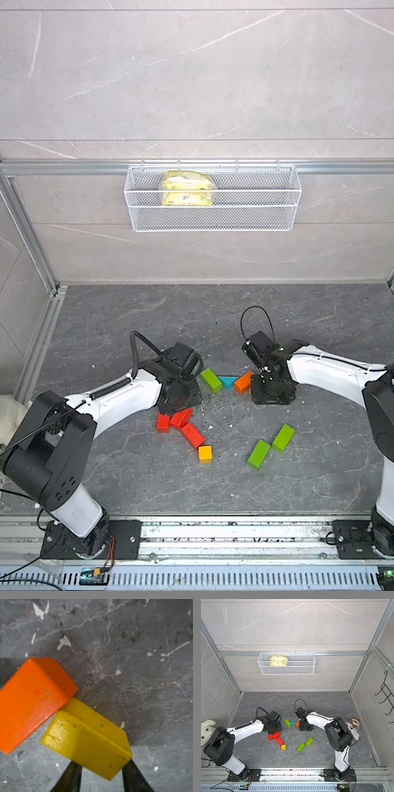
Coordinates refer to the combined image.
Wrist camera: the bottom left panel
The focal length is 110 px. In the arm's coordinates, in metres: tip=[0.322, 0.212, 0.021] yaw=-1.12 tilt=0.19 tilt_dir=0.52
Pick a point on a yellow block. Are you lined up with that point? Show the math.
Yellow block: pixel (87, 741)
Where the gripper would land: (104, 757)
Error right in the image ≈ -0.012 m
Error up in the image ≈ 0.028 m
Image right, in the arm's axes = (cos(yaw), sin(yaw)) = (cos(-1.12), sin(-1.12)) = (0.436, -0.900)
Image up, in the arm's axes = (-sin(yaw), cos(yaw)) = (0.900, 0.436)
Move = error right · image right + error up · image up = -0.012 · (0.436, -0.900) + 0.028 · (0.900, 0.436) = (0.020, 0.023) m
Goal = tip + move = (0.322, 0.212) + (0.020, 0.023) = (0.342, 0.235) m
Distance to move = √(0.020² + 0.023²) = 0.030 m
Lined up (within 0.02 m)? 0.030 ≥ 0.02, so no
